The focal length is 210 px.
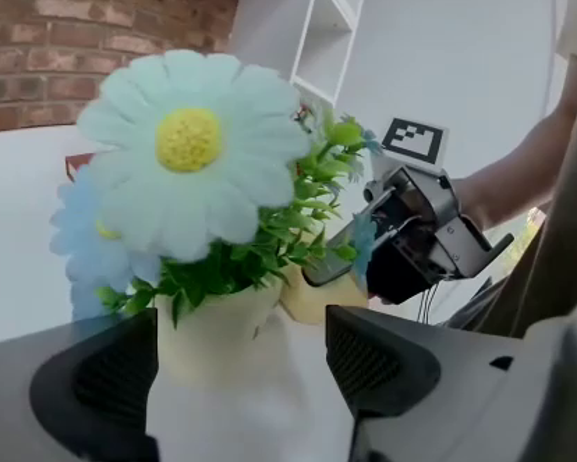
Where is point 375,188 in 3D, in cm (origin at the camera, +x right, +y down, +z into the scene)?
(9.2, -4.3, 21.6)

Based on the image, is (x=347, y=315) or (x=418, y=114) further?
(x=418, y=114)

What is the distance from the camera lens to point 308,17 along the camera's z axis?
1.068ft

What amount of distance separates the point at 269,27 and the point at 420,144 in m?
0.465

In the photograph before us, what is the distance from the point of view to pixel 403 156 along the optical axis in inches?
6.70

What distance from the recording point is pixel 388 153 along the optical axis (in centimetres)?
17.6

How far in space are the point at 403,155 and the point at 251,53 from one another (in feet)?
1.558

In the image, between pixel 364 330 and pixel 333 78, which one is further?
pixel 333 78

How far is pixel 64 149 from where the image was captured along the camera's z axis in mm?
242

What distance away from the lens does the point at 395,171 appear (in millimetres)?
172

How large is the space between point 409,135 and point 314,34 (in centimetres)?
66.8

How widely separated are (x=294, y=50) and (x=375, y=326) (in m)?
0.510

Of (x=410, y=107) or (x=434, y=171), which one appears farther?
(x=410, y=107)

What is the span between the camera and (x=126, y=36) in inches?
10.44

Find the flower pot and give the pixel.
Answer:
(216, 331)

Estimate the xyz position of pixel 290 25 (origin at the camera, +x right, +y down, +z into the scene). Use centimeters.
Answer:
(2.7, -44.6, 34.3)

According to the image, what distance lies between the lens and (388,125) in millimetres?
192

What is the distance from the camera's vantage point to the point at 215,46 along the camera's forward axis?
0.466 meters
